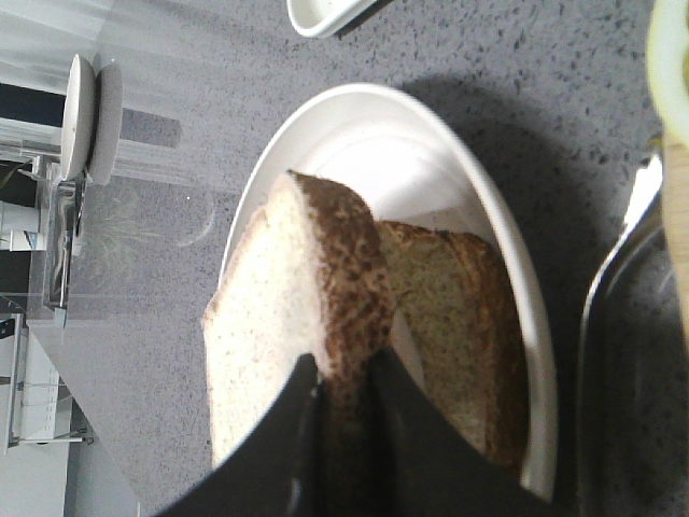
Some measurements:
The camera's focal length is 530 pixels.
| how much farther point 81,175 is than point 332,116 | 77.5 cm |
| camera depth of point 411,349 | 14.6 cm |
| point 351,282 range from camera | 10.1 cm |
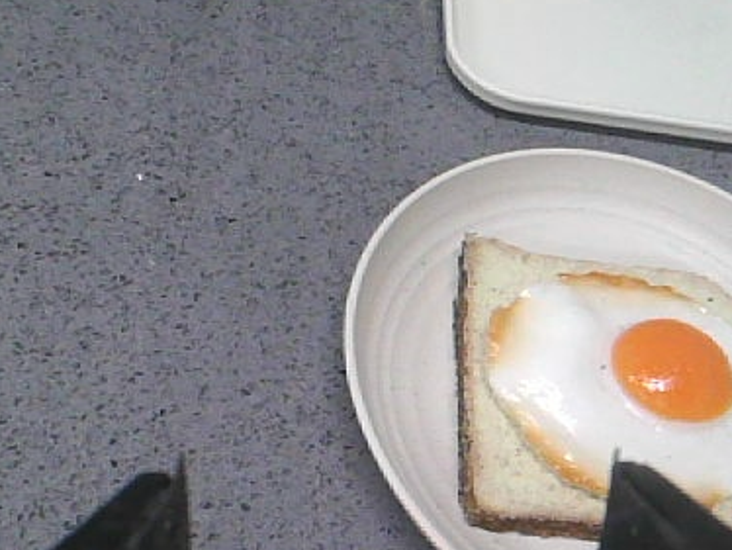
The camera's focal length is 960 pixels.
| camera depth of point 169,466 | 29.0 cm |
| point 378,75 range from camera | 41.9 cm |
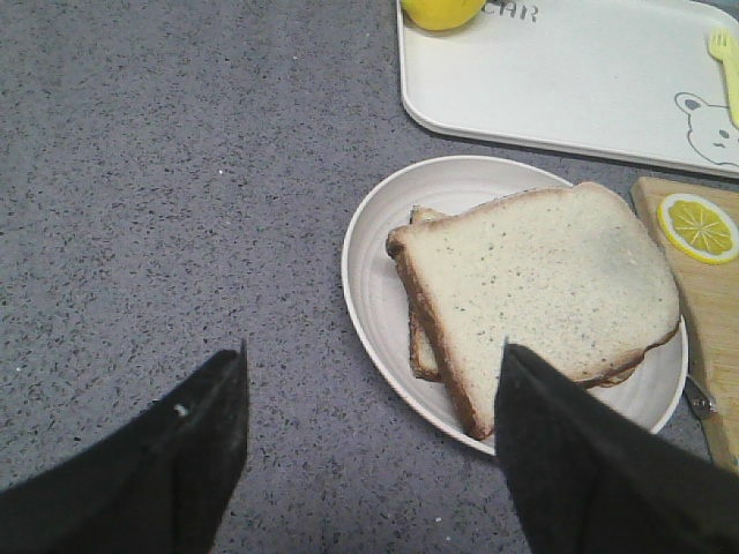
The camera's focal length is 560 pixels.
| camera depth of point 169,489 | 7.8 cm |
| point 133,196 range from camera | 32.9 cm |
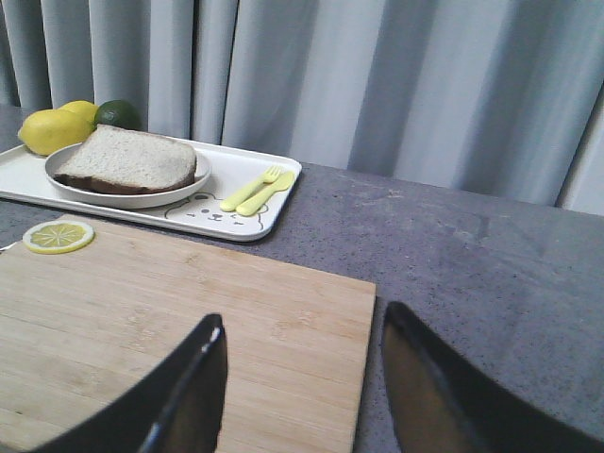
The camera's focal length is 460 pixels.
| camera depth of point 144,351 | 32.6 cm |
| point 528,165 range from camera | 73.3 cm |
